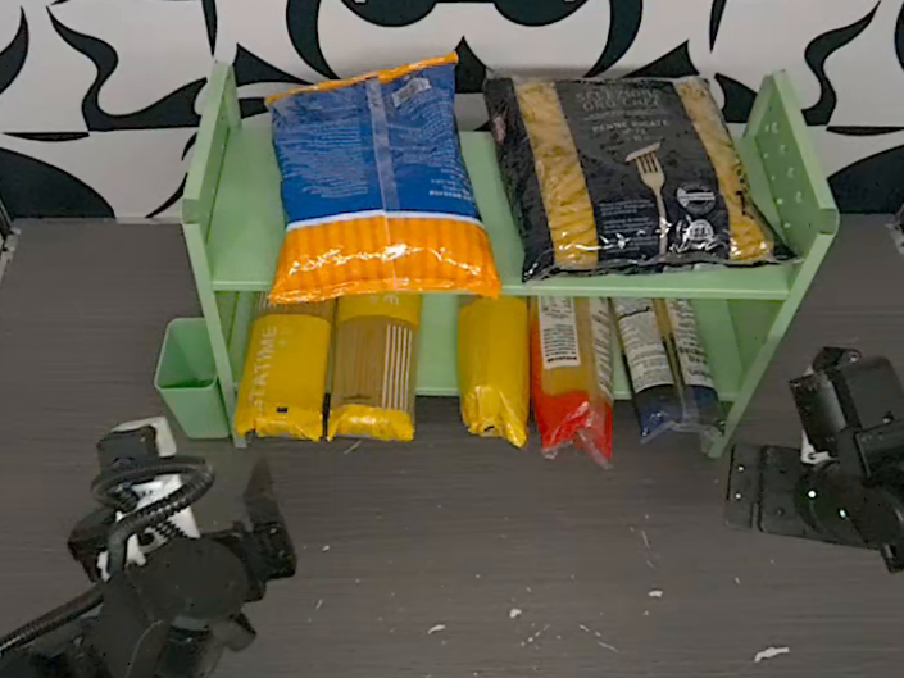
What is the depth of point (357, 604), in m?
0.916
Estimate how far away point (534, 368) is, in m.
0.913
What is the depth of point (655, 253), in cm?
78.2
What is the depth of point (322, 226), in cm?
77.9
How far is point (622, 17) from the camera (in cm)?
106.2
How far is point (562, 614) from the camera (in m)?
0.906
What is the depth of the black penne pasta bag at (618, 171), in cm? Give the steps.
Real span ≈ 19.9 cm
Opposite edges: (499, 178), (738, 164)
Span in the image = sqrt((738 - 499)^2 + (178 - 164)^2) = 239 px
Focal length ≈ 970 px
Distance from the camera = focal length * real span / span in the image = 970 * 19.9 / 239 = 80.8 cm
